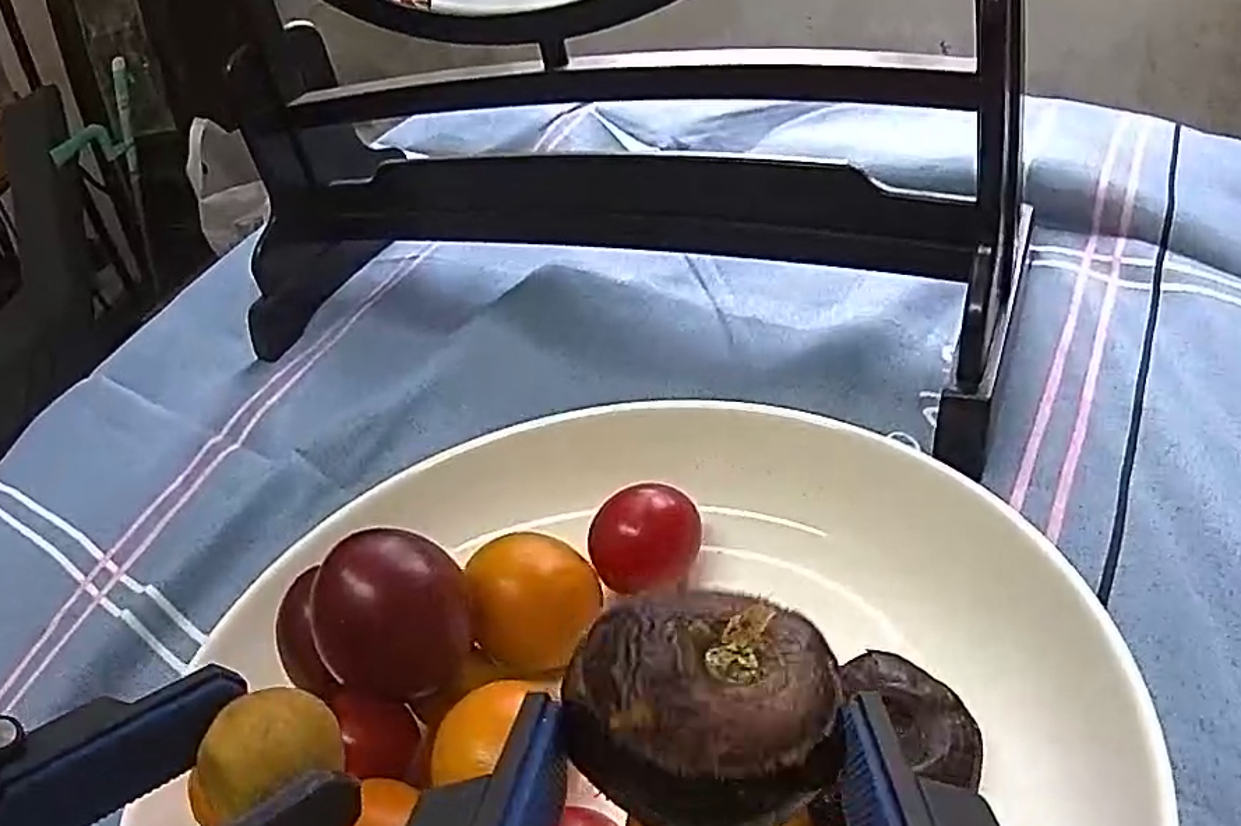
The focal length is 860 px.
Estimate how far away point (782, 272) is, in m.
0.365
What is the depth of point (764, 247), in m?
0.324
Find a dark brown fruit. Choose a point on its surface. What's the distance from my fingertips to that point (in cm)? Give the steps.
Where the fingertips would meet: pixel (712, 736), depth ≈ 12.9 cm
Dark brown fruit: pixel (702, 705), depth ≈ 11.9 cm
Forward = object depth - fingertip depth = 11.9 - 12.9 = -1.0 cm
Right of the fingertips ≈ -0.1 cm
Down from the fingertips ≈ -0.7 cm
Distance = sqrt(forward^2 + right^2 + down^2) = sqrt((-1.0)^2 + (-0.1)^2 + (-0.7)^2) = 1.2 cm
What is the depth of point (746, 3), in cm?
92.7
